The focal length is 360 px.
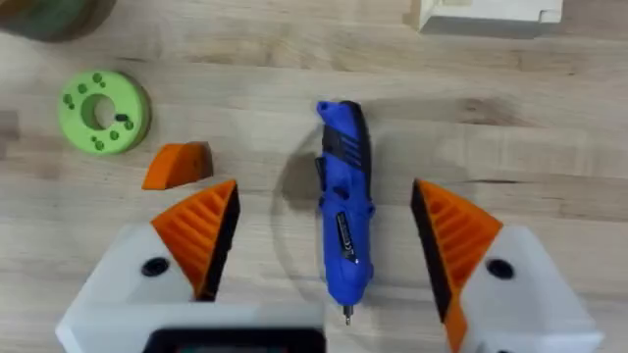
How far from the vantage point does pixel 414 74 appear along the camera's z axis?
36.9cm

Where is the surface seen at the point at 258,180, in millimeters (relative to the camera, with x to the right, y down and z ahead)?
(-64, 11, 385)

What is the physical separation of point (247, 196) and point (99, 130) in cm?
16.5

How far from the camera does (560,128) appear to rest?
36.6 centimetres

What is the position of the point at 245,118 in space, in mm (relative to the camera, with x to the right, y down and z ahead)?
(-77, -56, 381)

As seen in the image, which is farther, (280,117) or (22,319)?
(22,319)

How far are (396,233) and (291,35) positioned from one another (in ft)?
0.773

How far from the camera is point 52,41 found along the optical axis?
1.253 ft

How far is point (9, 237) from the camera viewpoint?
40.4cm

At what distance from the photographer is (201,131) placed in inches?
15.13

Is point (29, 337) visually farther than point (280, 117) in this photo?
Yes

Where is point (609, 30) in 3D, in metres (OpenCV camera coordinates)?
(0.290, -0.140, 0.357)

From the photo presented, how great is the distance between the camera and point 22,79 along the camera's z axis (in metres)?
0.390

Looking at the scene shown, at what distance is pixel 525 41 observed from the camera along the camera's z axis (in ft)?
1.188

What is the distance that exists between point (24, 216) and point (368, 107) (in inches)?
15.74

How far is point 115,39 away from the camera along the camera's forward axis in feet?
1.253

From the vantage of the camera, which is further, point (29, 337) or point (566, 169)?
point (29, 337)

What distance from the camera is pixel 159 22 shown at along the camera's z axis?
37.8cm

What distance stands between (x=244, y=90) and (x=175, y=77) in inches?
2.99

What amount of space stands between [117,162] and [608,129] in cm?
51.6

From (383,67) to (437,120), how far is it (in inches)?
3.08
